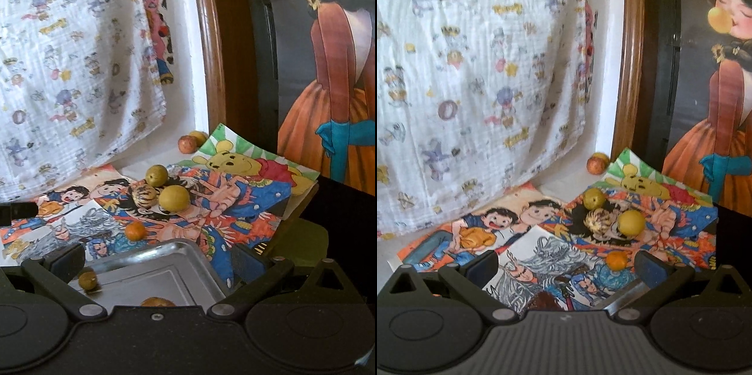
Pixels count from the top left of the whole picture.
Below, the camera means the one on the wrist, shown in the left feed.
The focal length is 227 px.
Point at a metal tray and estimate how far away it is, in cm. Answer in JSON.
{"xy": [179, 249], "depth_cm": 35.8}
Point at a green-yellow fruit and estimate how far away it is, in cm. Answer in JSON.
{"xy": [155, 174], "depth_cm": 54.1}
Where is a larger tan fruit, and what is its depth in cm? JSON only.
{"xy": [158, 301], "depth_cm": 24.0}
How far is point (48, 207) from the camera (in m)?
0.534
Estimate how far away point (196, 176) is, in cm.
57.0
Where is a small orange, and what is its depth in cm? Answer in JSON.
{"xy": [134, 230], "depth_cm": 39.3}
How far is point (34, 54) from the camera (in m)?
0.410
